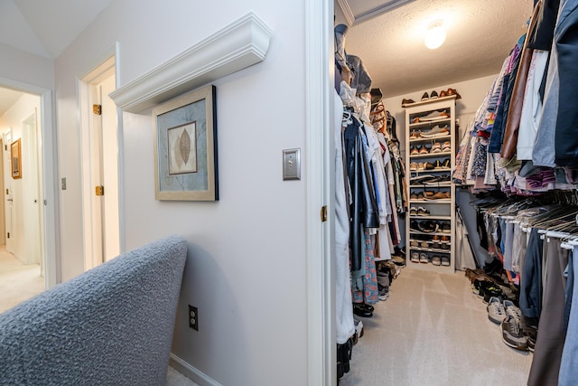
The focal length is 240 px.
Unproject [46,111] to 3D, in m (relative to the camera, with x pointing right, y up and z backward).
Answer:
(-2.37, 0.79, -2.31)

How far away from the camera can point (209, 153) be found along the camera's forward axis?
1.10 m

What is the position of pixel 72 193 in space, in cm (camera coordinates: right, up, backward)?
(-195, 0, -213)

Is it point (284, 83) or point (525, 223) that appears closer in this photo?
point (284, 83)

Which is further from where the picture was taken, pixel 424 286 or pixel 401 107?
pixel 401 107

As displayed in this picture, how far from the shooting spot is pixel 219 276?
1.12 m

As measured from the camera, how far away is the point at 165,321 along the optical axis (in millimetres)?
1002

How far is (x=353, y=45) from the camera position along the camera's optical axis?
214 centimetres

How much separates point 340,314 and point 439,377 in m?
0.78

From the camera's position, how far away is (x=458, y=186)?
3.02 meters

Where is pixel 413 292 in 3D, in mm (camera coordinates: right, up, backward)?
(1212, -970, -2307)

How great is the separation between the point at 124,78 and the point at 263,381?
194cm

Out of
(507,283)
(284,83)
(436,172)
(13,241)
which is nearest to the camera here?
(284,83)

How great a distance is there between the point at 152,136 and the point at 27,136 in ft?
11.2

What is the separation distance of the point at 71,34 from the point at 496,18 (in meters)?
3.43

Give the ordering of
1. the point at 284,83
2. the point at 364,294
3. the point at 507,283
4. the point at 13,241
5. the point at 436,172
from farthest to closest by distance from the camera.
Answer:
1. the point at 13,241
2. the point at 436,172
3. the point at 507,283
4. the point at 364,294
5. the point at 284,83

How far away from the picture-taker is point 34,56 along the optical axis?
2.23 metres

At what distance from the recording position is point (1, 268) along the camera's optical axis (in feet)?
10.5

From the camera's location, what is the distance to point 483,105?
157 cm

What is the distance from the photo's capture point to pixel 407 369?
52.7 inches

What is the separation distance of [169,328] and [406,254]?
115 inches

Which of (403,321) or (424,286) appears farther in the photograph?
(424,286)

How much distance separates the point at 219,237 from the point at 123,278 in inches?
16.3
